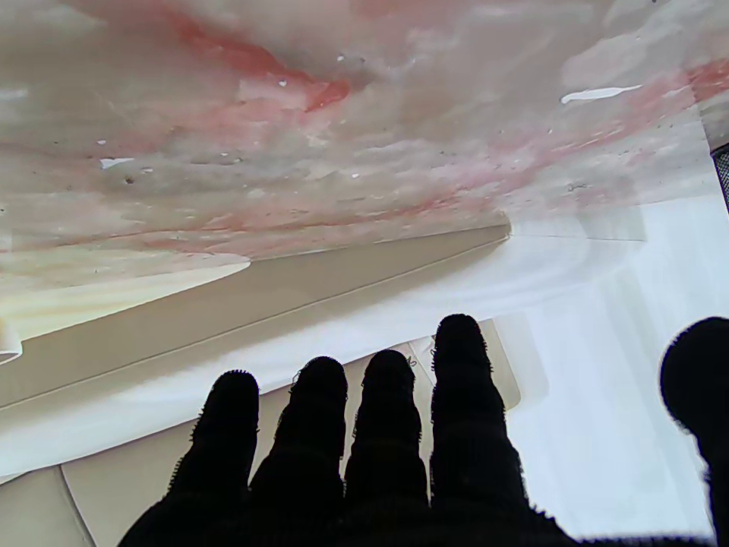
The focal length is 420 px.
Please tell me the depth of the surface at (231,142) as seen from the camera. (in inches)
About 7.7 in.

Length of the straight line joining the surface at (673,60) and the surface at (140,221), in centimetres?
About 31.9 cm.

